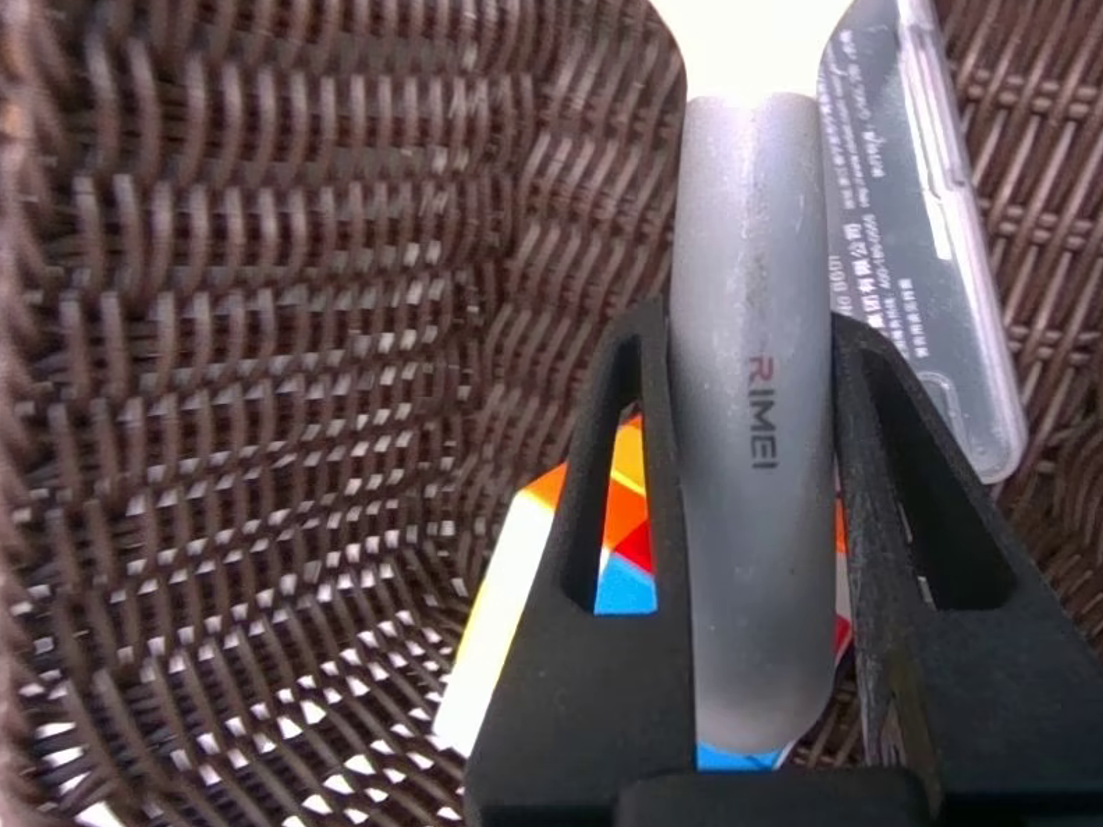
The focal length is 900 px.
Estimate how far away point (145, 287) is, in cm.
15.7
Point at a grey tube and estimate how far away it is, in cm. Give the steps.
Location: (747, 268)
Edges: (745, 101), (758, 751)
Size in the image = √((758 − 745)² + (751 − 101)²) = 650 px
True size ≈ 11.2 cm
Depth = focal length × true size / size in the image = 900 × 11.2 / 650 = 15.5 cm
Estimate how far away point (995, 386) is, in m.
0.145
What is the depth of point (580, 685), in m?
0.097
